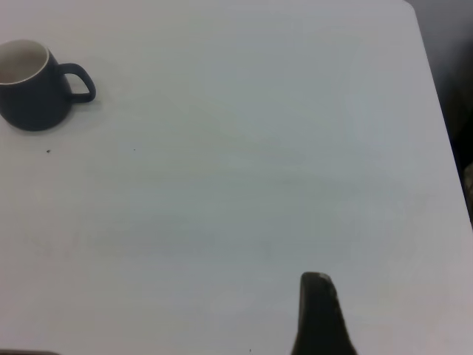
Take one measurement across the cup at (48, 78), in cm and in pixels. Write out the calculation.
True size ≈ 10.3 cm
Edges: (48, 48), (48, 128)
Size in pixels = 128 - 48 = 80 px
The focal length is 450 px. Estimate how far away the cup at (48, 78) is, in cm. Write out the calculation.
Depth = focal length · true size / size in pixels = 450 · 10.3 / 80 = 57.9 cm
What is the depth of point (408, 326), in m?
0.460
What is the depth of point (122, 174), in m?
0.558
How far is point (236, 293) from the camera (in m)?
0.477
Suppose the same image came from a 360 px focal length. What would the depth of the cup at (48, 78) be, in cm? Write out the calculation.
Depth = focal length · true size / size in pixels = 360 · 10.3 / 80 = 46.4 cm
